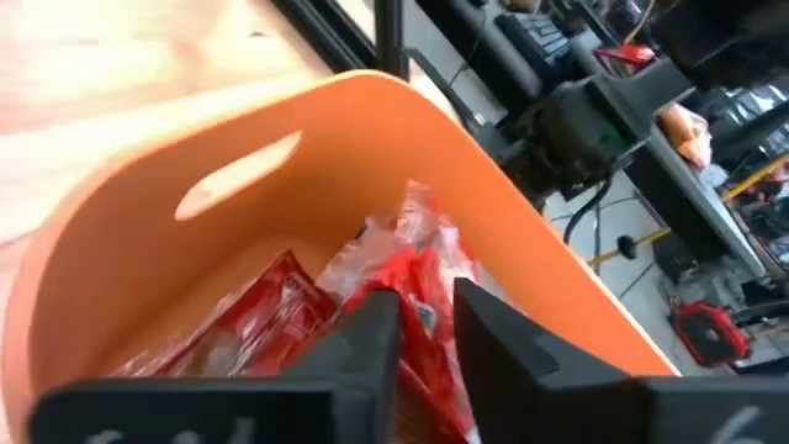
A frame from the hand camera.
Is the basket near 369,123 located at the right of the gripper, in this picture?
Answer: no
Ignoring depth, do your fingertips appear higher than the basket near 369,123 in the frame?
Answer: no
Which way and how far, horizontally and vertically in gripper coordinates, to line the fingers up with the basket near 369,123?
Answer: 0.8 in to the left / 1.4 in up
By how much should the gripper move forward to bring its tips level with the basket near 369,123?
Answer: 3.7 in
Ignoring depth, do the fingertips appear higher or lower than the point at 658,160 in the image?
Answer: lower
